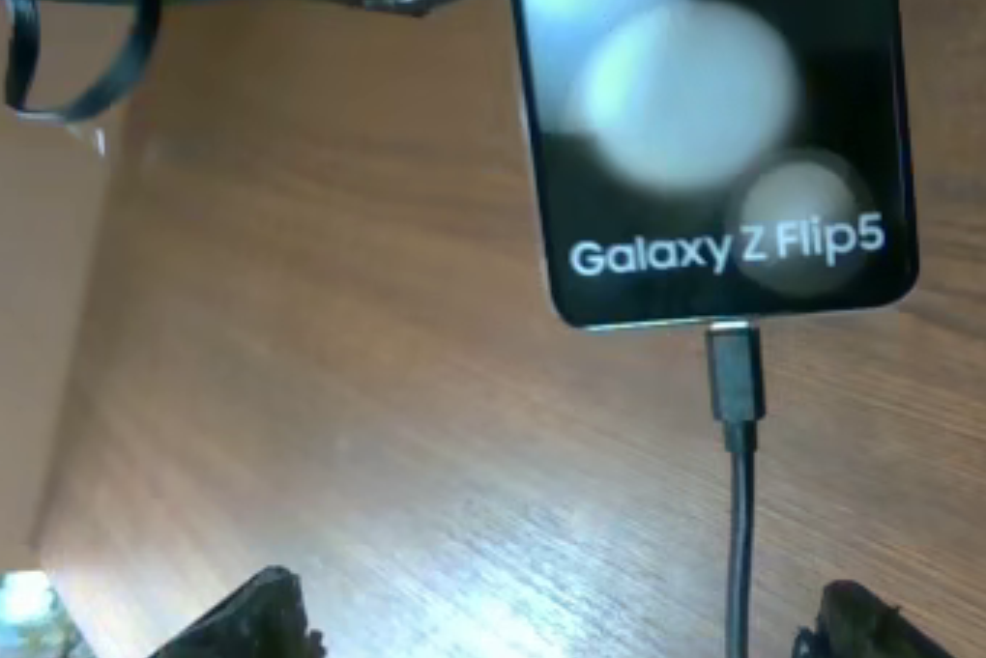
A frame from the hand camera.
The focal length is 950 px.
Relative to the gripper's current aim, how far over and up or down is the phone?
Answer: 2cm to the right, then 4cm up
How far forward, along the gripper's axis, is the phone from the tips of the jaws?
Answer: 10cm
